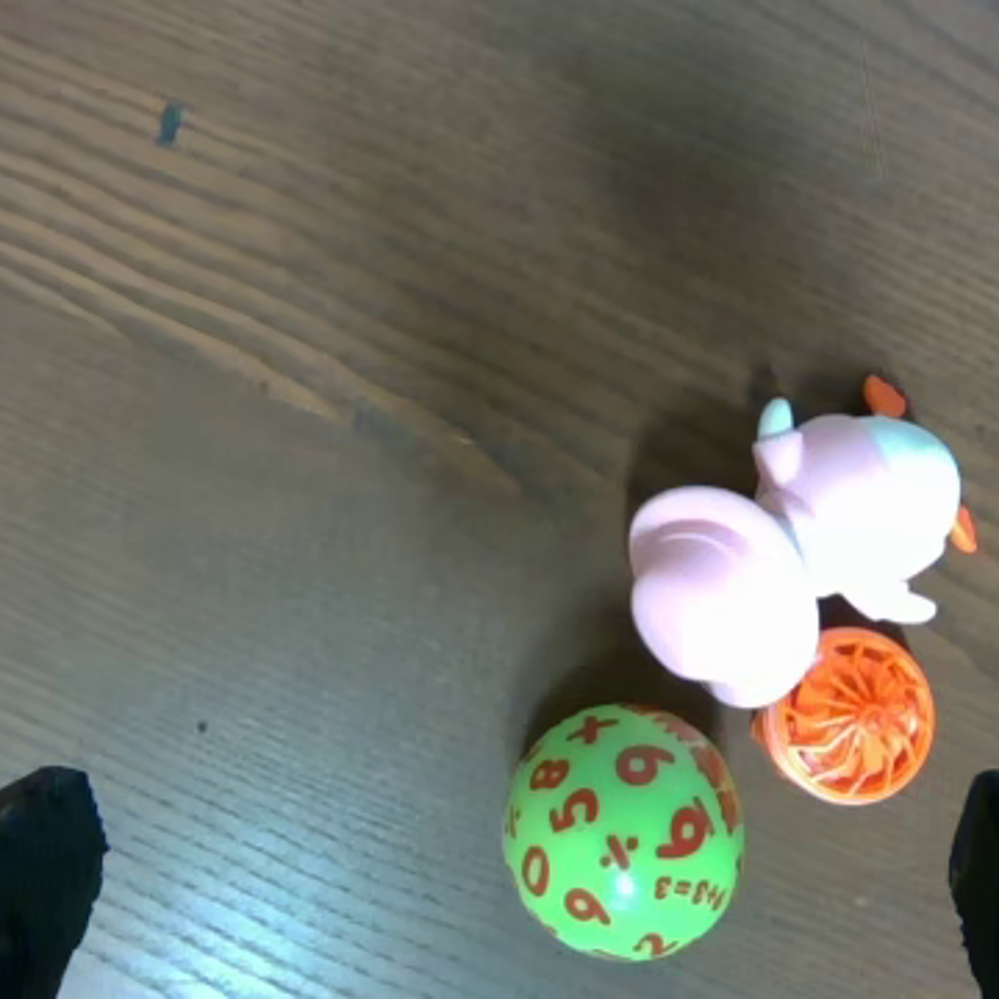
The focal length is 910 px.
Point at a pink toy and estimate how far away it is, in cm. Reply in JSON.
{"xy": [842, 531], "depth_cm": 25.9}
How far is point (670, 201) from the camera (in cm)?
31.2
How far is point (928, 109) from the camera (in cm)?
32.5
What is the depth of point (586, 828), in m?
0.22
